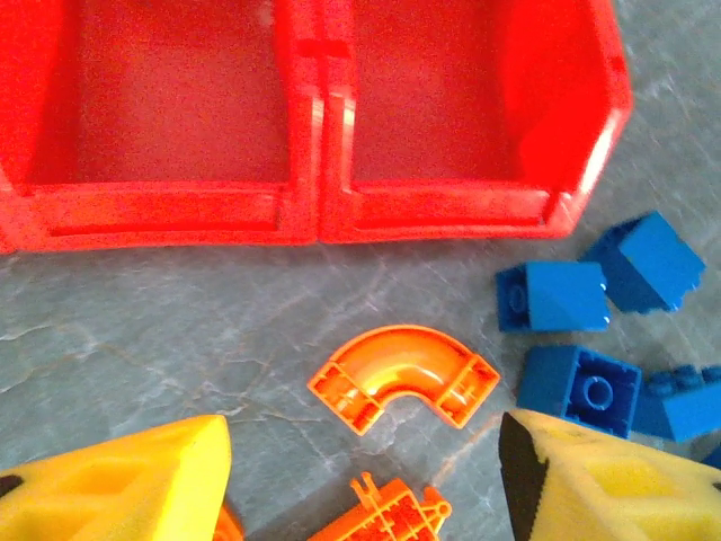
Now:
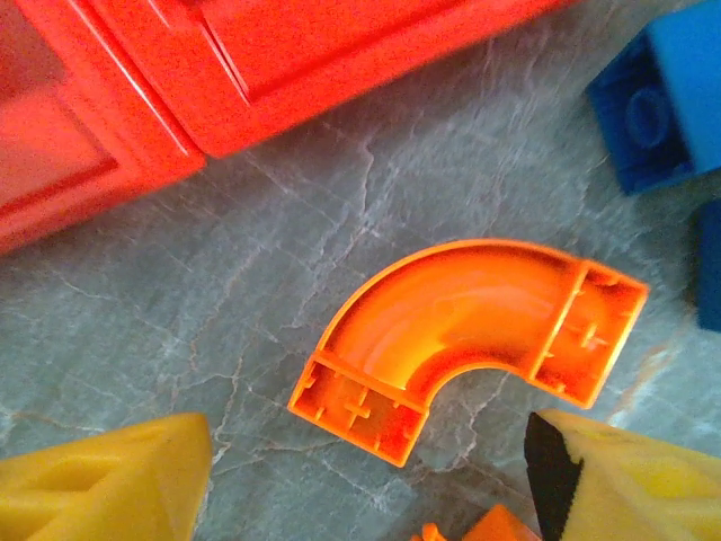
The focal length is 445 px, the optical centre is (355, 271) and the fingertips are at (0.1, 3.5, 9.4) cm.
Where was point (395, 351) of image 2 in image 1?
[373, 373]
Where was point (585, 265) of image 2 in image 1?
[476, 357]
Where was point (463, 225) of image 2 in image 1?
[421, 319]
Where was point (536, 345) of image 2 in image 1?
[442, 390]
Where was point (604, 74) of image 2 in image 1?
[505, 271]
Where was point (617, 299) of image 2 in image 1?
[485, 378]
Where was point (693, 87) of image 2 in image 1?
[536, 294]
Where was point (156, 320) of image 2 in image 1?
[226, 314]
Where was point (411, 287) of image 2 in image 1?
[390, 342]
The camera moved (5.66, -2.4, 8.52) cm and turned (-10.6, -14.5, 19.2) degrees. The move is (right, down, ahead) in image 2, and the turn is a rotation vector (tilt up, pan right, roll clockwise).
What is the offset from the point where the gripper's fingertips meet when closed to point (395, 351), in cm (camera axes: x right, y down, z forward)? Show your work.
Match in image 1: (373, 373)
Lens distortion: small
Corrected for the turn = (373, 373) rotated by (10.6, 14.5, -19.2) degrees = (506, 262)
Shift in x = 506 - 395 = 111 px
Pixels from centre = 506 - 355 = 151 px
Depth = (focal length × move right - pixels from centre × move ahead) / shift = (445 × 5.66 - 151 × 8.52) / 111 = (2518.7 - 1286.52) / 111 = 1232.18 / 111 = 11.1 cm
Right of the camera = (x - centre x) × depth / focal length = (395 - 355) × 11.1 / 445 = 1.0 cm
Down from the camera = (y - centre y) × depth / focal length = (351 - 271) × 11.1 / 445 = 2.0 cm
Offset = (right, down, depth) - fingertips = (1.0, 2.0, 11.1) - (0.1, 3.5, 9.4) = (0.9, -1.5, 1.7) cm
Would the fingertips close on that exact spot? no
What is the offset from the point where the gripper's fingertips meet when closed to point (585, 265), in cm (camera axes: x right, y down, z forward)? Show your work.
Match in image 1: (476, 357)
Lens distortion: small
Corrected for the turn = (476, 357) rotated by (10.6, 14.5, -19.2) degrees = (616, 211)
Shift in y = 211 - 265 = -54 px
Pixels from centre = 211 - 271 = -60 px
Depth = (focal length × move down - pixels from centre × move ahead) / shift = (445 × (-2.4) - (-60) × 8.52) / (-54) = (-1068 - (-511.2)) / (-54) = -556.8 / (-54) = 10.3 cm
Right of the camera = (x - centre x) × depth / focal length = (585 - 355) × 10.3 / 445 = 5.3 cm
Down from the camera = (y - centre y) × depth / focal length = (265 - 271) × 10.3 / 445 = -0.1 cm
Offset = (right, down, depth) - fingertips = (5.3, -0.1, 10.3) - (0.1, 3.5, 9.4) = (5.2, -3.6, 0.9) cm
Would the fingertips close on that exact spot? no
